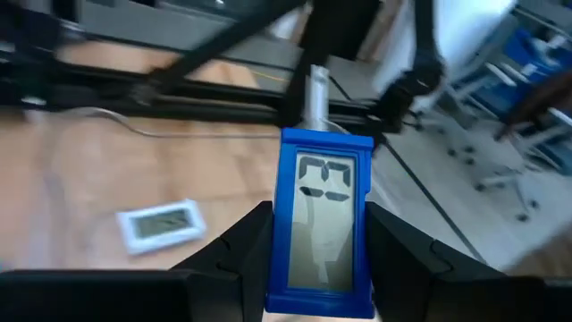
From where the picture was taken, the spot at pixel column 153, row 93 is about 35cm away.
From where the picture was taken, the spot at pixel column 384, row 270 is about 8cm away.
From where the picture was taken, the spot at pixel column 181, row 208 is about 27cm away.
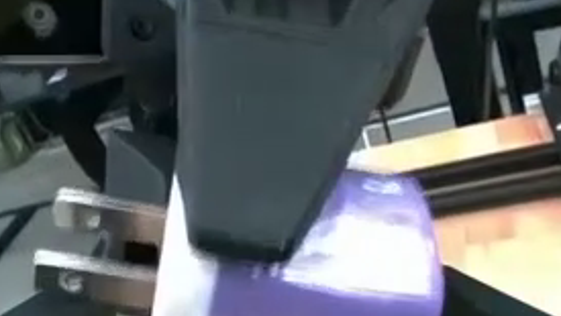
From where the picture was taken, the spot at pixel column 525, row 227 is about 66cm away.
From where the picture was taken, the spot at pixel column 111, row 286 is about 10cm away.
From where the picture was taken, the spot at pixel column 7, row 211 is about 344cm away.
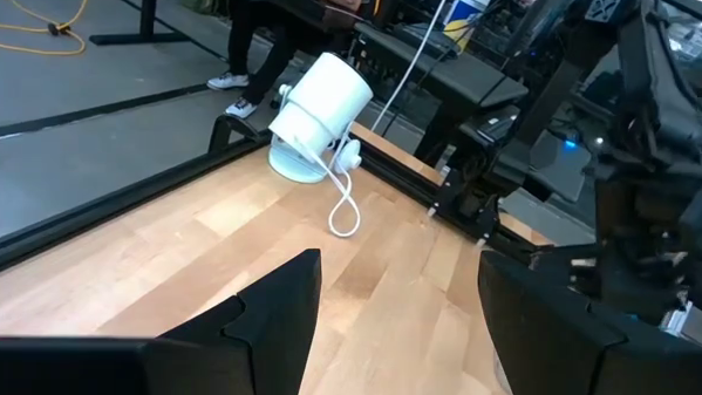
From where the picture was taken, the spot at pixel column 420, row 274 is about 56cm away.
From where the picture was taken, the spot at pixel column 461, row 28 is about 131cm away.
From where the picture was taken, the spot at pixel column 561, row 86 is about 58cm away.
